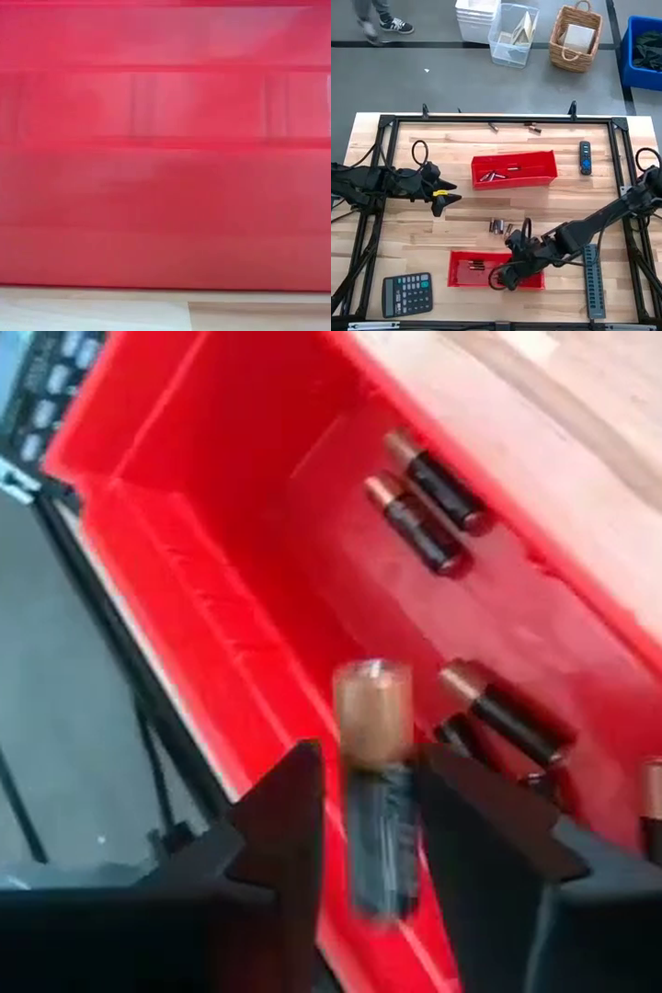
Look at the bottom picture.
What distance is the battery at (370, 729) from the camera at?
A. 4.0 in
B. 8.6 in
A.
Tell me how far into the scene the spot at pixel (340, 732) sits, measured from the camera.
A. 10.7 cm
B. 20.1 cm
A.
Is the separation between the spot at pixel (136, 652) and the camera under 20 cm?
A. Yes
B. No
B.
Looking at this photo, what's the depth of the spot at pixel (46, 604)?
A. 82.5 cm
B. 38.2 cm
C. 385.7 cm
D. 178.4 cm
D.
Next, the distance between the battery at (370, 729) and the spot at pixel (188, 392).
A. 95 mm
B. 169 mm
B.
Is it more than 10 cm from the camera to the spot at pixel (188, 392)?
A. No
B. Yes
B.
